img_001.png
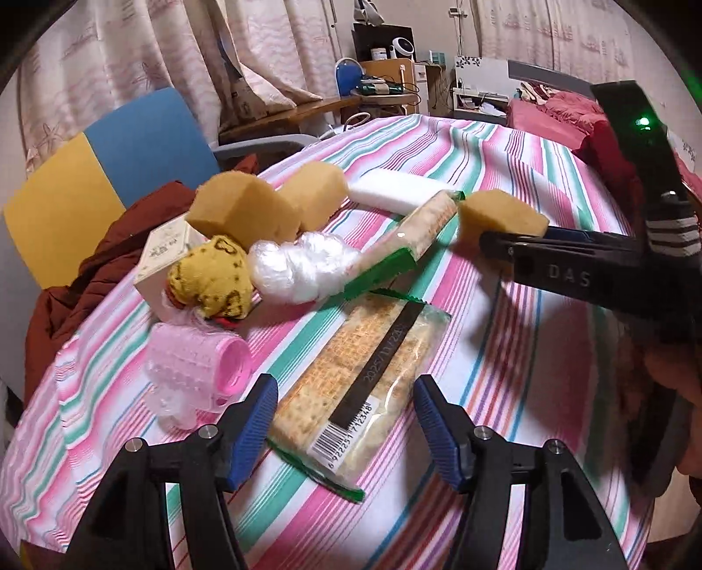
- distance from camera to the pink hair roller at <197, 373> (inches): 4.7
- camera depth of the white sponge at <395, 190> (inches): 9.0
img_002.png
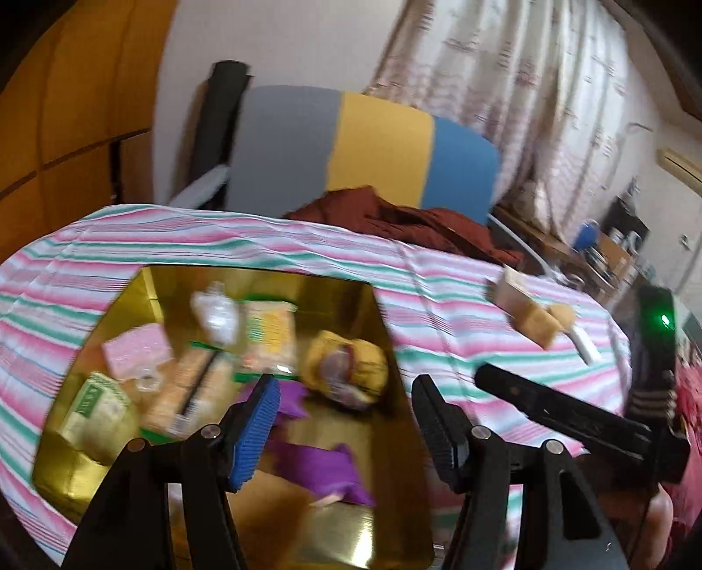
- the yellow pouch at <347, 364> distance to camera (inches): 7.9
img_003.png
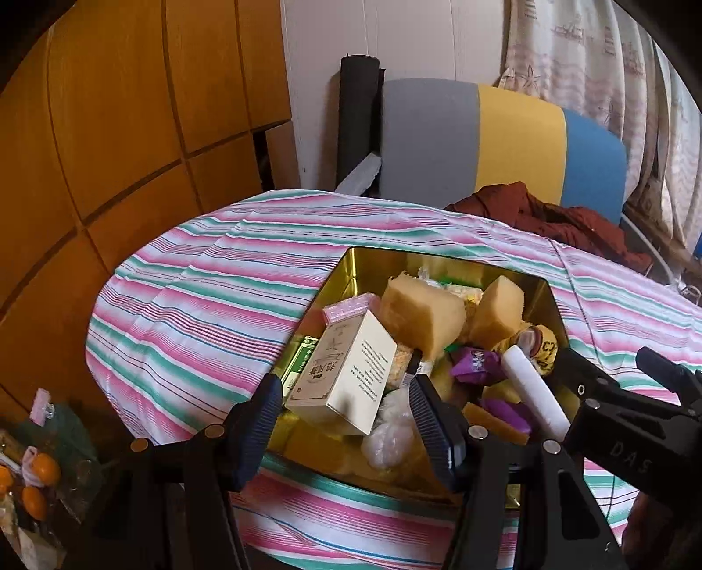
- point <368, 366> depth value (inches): 8.1
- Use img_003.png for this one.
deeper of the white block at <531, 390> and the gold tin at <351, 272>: gold tin
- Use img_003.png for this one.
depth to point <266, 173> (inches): 40.2
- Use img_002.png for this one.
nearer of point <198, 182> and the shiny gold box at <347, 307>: shiny gold box at <347, 307>
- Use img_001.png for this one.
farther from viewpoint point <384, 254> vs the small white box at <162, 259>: small white box at <162, 259>
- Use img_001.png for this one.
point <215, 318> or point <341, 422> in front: point <341, 422>
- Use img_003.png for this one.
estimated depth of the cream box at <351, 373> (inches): 7.5
